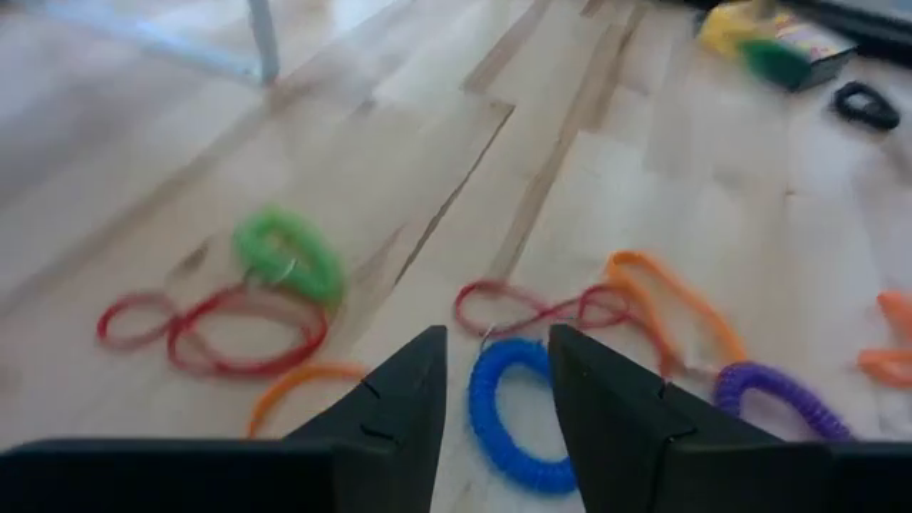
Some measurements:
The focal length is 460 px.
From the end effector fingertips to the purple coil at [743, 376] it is 12.6 cm.
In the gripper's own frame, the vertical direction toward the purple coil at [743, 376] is down.
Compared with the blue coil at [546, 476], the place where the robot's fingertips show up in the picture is higher.
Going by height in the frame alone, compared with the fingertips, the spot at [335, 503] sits lower.
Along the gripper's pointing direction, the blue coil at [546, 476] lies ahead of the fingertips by 2.4 cm.
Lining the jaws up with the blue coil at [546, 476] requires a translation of 1.9 cm right and 6.6 cm down.
